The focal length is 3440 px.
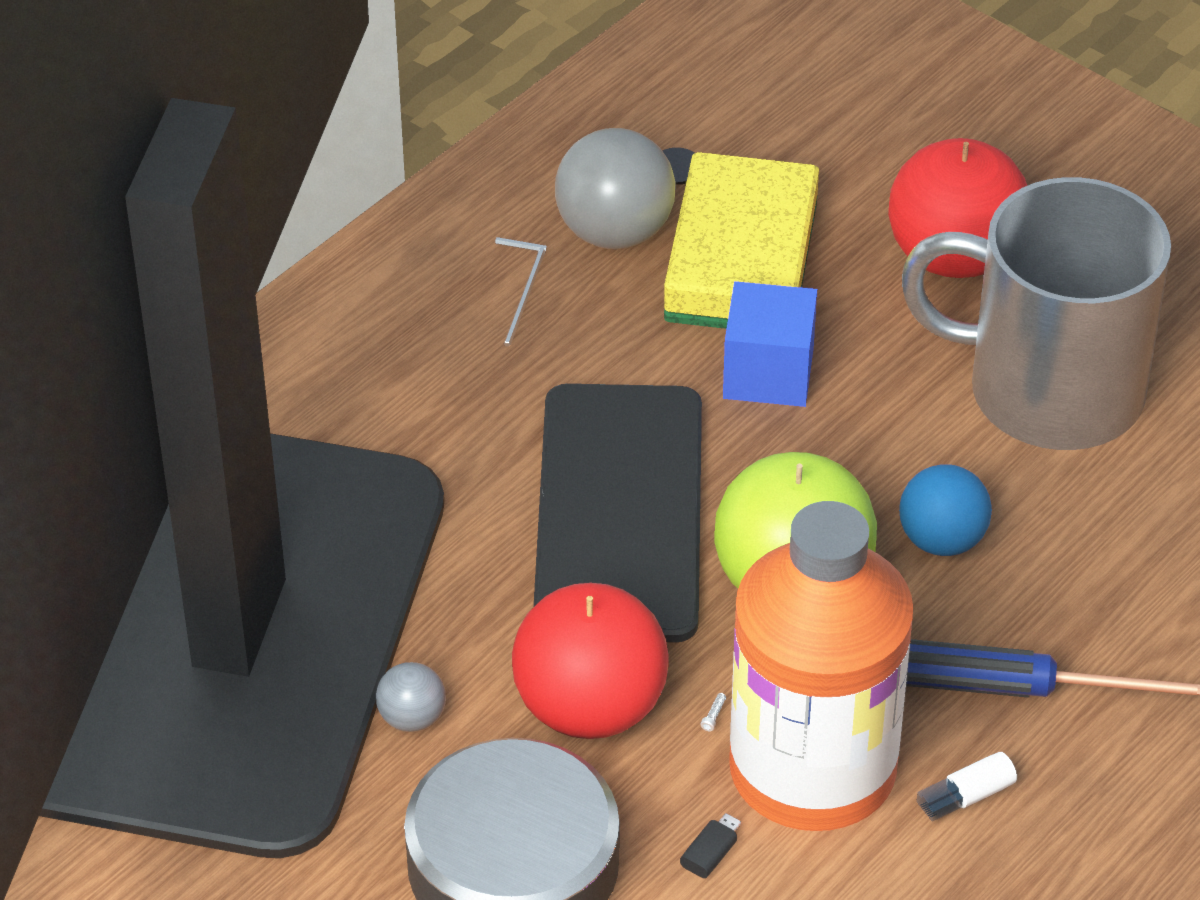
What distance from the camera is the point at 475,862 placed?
1344mm

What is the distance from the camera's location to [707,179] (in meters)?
1.623

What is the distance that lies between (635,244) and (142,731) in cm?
35.2

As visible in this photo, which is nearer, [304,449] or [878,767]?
[878,767]

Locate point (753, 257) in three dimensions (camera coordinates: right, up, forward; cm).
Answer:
(7.1, 8.9, 158.7)

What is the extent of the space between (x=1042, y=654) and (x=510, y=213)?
366mm

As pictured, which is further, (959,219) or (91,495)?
(959,219)

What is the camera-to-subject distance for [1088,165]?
1.666 meters

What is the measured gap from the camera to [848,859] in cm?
138.7

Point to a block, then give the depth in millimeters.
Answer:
[769, 343], 1531 millimeters

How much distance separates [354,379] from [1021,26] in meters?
1.563

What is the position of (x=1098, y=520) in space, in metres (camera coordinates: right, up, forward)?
(0.219, -0.031, 1.510)

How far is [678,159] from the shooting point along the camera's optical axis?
5.466 ft

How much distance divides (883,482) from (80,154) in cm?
46.9

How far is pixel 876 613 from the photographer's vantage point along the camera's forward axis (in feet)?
4.346

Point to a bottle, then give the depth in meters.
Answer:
(819, 674), 1.323 meters

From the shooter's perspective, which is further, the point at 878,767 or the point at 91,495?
the point at 878,767

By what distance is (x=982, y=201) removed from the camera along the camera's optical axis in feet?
5.149

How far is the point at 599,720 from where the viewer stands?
1.397 meters
